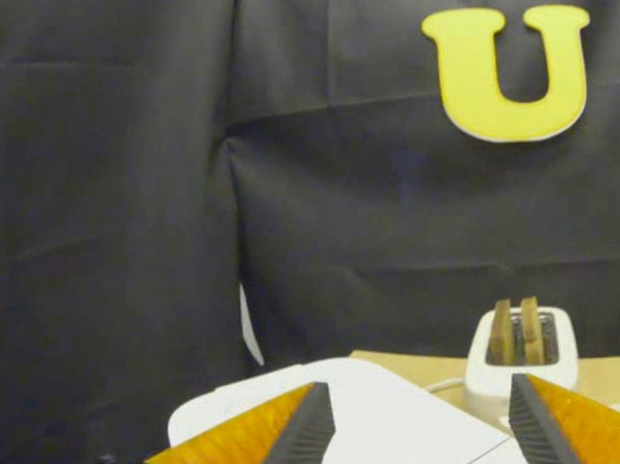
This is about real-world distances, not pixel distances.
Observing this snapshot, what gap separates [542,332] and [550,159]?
40.3cm

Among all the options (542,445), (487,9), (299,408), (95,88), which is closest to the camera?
(542,445)

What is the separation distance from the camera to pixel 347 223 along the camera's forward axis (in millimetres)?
882

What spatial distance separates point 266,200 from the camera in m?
0.974

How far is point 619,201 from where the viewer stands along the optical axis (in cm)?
59.0

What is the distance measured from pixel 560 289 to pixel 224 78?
102.4 centimetres

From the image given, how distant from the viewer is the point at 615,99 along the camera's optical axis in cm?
55.0

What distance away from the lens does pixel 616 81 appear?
53.9cm

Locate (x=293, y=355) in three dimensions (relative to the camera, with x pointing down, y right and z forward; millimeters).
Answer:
(380, -58, 1045)

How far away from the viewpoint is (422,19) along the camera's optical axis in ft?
2.393

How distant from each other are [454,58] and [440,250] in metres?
0.460

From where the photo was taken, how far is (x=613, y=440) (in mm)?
74

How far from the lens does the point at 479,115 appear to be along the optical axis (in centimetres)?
69.5

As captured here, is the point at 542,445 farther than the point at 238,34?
No

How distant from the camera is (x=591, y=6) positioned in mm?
527

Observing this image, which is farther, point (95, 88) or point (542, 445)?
point (95, 88)

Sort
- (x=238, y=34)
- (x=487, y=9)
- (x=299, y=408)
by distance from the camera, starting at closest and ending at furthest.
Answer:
(x=299, y=408) < (x=487, y=9) < (x=238, y=34)

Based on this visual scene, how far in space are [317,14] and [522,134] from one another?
60.9 centimetres

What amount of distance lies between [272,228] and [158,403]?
0.568 m

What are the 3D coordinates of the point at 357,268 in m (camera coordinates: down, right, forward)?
(0.093, 0.105, 0.894)

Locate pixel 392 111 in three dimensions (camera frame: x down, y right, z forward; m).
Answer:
(-0.286, 0.165, 0.789)

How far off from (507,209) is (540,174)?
0.341 feet

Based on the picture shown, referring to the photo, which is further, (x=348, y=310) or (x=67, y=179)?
(x=348, y=310)
